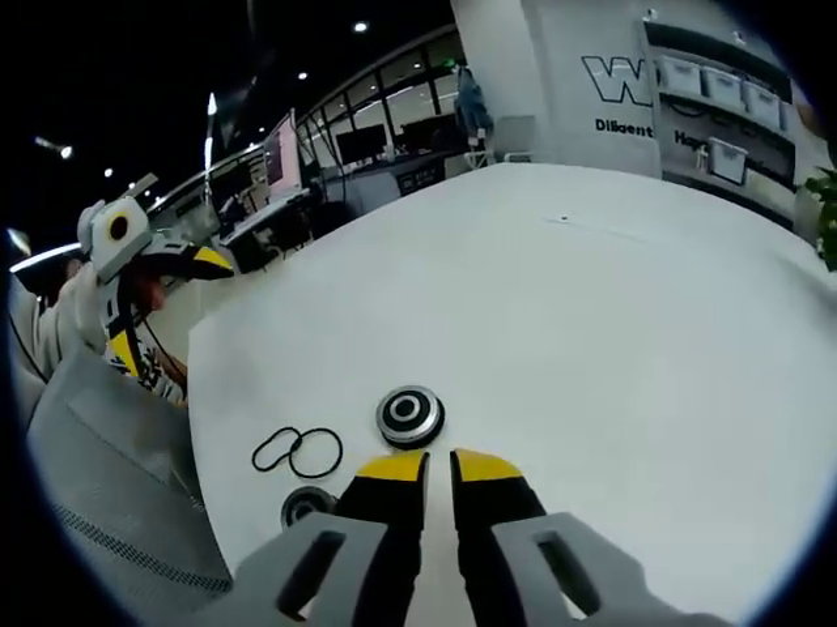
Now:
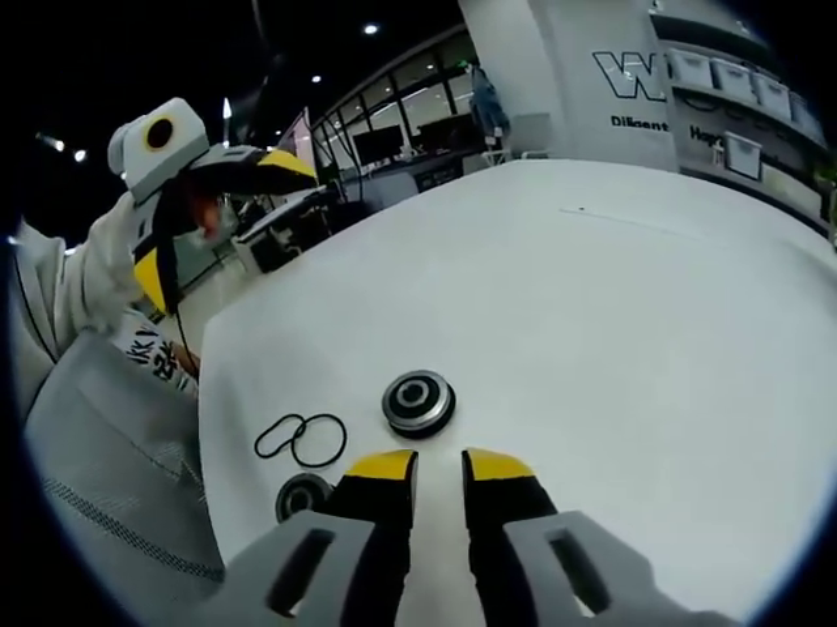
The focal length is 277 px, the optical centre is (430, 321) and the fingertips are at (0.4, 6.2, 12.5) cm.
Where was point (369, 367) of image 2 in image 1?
[358, 380]
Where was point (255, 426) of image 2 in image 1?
[251, 438]
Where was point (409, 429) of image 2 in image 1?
[403, 442]
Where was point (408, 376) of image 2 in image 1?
[399, 391]
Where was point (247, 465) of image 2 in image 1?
[246, 477]
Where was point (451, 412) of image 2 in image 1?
[442, 424]
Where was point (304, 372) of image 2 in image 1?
[293, 383]
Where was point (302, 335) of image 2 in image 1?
[290, 346]
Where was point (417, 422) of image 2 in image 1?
[410, 435]
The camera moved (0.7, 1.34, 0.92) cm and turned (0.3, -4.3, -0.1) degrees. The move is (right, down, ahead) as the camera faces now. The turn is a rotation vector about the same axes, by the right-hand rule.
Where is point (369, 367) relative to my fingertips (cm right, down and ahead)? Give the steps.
Same point in image 1: (358, 380)
Lens distortion: too large to triangulate
Depth by eye ≈ 21.6 cm
Right of the camera ≈ -4.9 cm
Down from the camera ≈ 3.7 cm
Offset = (right, down, depth) − fingertips = (-4.9, 3.7, 21.6) − (0.4, 6.2, 12.5) = (-5.3, -2.5, 9.1) cm
Between the fingers? no
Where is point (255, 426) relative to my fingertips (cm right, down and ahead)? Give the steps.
Same point in image 1: (251, 438)
Lens distortion: too large to triangulate
Depth by eye ≈ 19.1 cm
Right of the camera ≈ -15.1 cm
Down from the camera ≈ 9.1 cm
Offset = (right, down, depth) − fingertips = (-15.1, 9.1, 19.1) − (0.4, 6.2, 12.5) = (-15.5, 2.9, 6.6) cm
Between the fingers? no
